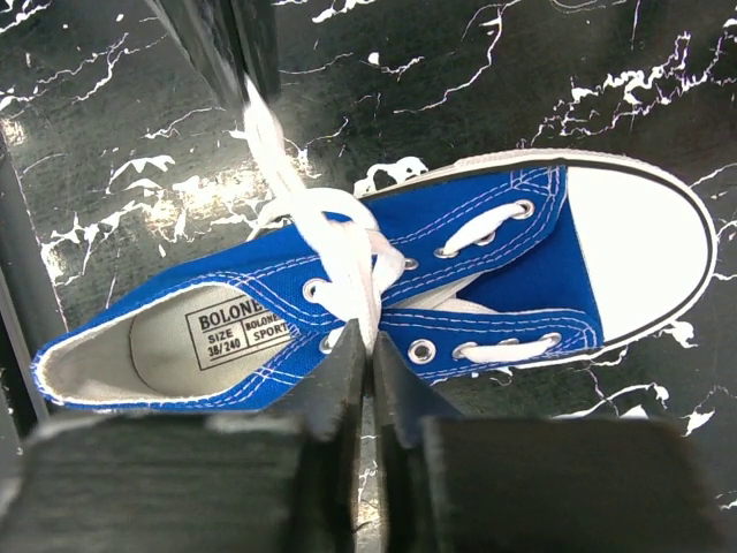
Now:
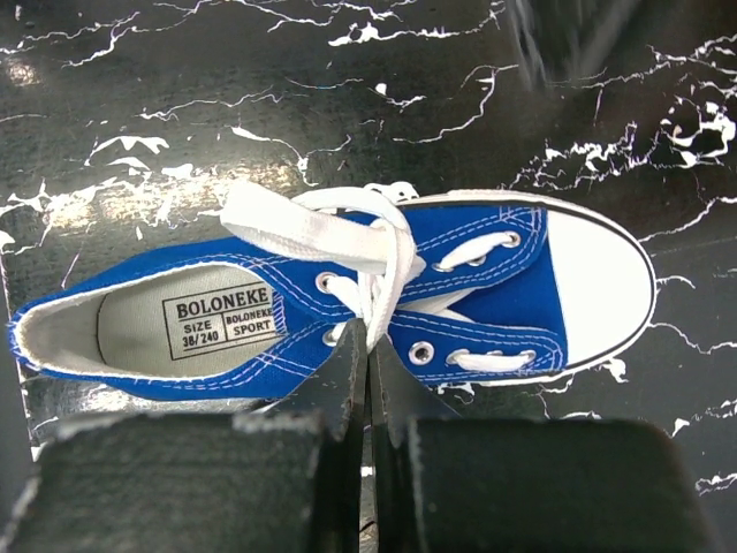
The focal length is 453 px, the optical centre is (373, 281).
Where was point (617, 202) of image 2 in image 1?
[670, 136]
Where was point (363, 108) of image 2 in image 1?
[357, 85]
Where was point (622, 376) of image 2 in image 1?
[689, 340]
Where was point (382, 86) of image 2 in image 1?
[375, 56]
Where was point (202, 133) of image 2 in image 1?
[202, 142]
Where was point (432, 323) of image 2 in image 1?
[429, 318]
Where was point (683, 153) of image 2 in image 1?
out of view
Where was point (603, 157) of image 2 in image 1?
[647, 84]
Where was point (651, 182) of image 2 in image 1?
[714, 104]
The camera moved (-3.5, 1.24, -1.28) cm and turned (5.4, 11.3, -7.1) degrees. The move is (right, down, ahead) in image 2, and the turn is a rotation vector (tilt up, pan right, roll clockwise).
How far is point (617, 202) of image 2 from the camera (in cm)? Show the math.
Same point in image 1: (670, 136)
Lens distortion: small
Corrected for the turn = (670, 136) rotated by (-5.4, -11.3, 7.1) degrees = (562, 222)
Shift in x = 562 - 617 = -55 px
Pixels from centre = 562 - 373 = 189 px
Depth = (focal length * move right - pixels from centre * move ahead) / shift = (453 * (-3.5) - 189 * (-1.28)) / (-55) = (-1585.5 - (-241.92)) / (-55) = -1343.58 / (-55) = 24.4 cm
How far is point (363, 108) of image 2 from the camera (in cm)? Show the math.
Same point in image 1: (357, 85)
Lens distortion: small
Corrected for the turn = (357, 85) rotated by (-5.4, -11.3, 7.1) degrees = (290, 124)
Shift in x = 290 - 363 = -73 px
Pixels from centre = 290 - 373 = -83 px
Depth = (focal length * move right - pixels from centre * move ahead) / shift = (453 * (-3.5) - (-83) * (-1.28)) / (-73) = (-1585.5 - 106.24) / (-73) = -1691.74 / (-73) = 23.2 cm
